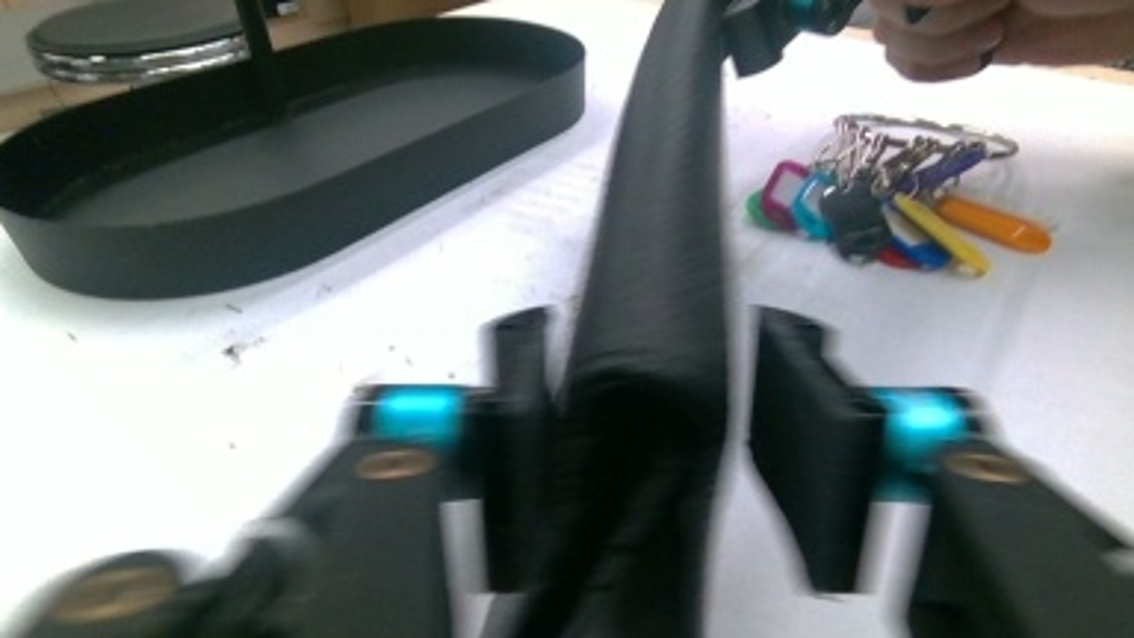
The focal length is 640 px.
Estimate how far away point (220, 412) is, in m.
0.190
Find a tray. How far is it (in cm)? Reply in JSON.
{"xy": [184, 187], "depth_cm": 29.6}
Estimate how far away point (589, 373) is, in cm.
8.3
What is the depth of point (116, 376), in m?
0.201
